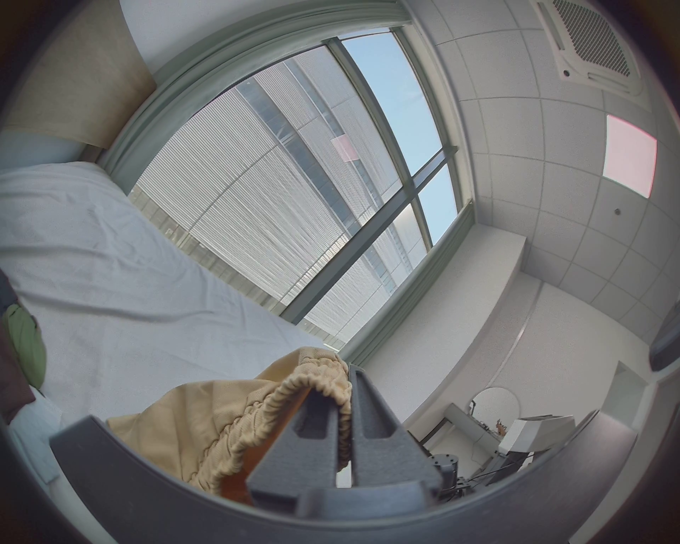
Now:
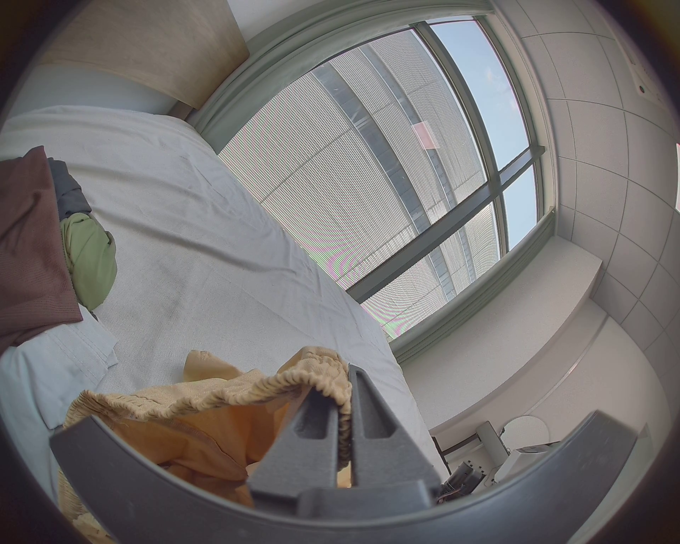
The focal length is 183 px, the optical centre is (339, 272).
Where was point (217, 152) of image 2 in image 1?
[128, 190]
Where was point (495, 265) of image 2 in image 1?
[424, 259]
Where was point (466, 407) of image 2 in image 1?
[426, 397]
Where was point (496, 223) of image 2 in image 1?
[417, 222]
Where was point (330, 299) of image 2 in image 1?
[258, 328]
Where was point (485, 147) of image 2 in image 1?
[397, 156]
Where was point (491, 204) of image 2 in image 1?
[409, 206]
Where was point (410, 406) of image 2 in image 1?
hidden
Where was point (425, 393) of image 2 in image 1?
[383, 394]
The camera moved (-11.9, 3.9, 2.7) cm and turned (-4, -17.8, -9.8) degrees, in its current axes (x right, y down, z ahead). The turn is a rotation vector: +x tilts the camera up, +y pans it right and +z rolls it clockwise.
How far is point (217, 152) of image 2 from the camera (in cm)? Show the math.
Same point in image 1: (128, 190)
Lens distortion: too large to triangulate
Depth by eye ≈ 75.0 cm
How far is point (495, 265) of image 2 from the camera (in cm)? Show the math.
Same point in image 1: (424, 259)
Lens distortion: too large to triangulate
Depth by eye ≈ 154.7 cm
